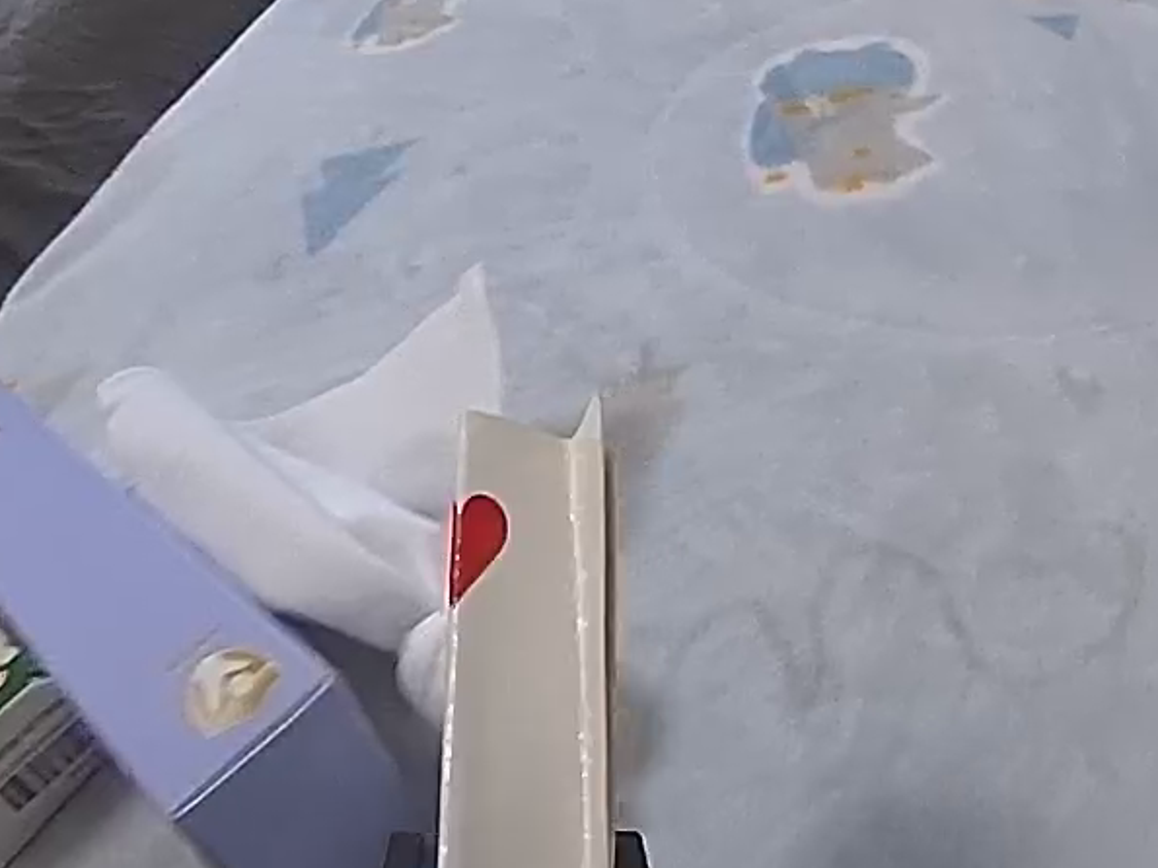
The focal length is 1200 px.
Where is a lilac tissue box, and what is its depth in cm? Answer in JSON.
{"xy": [193, 686], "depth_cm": 17.3}
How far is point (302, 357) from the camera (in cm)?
29.5
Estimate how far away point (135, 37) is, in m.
0.695
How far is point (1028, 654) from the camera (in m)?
0.183
